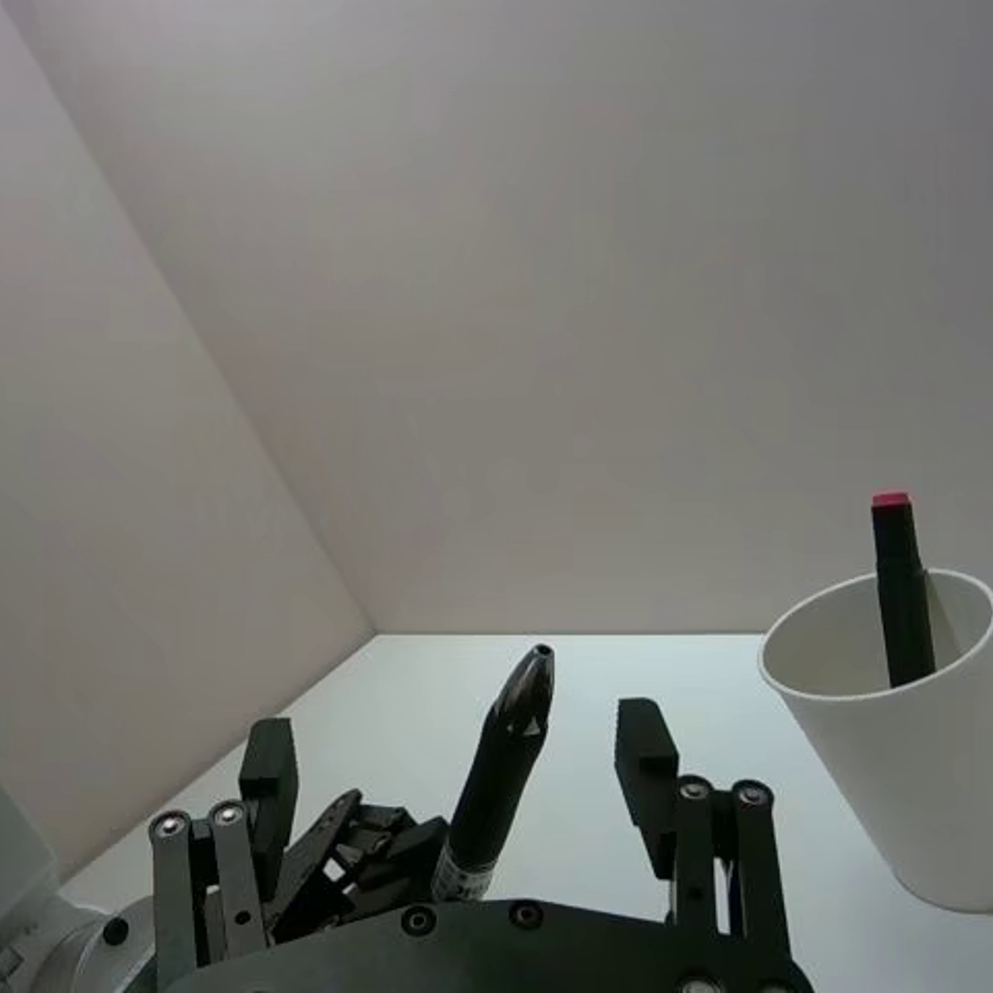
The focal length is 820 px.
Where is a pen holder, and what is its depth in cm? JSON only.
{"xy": [929, 760], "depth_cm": 28.6}
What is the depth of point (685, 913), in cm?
13.6
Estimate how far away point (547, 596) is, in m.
0.72
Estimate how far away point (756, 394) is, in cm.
47.8
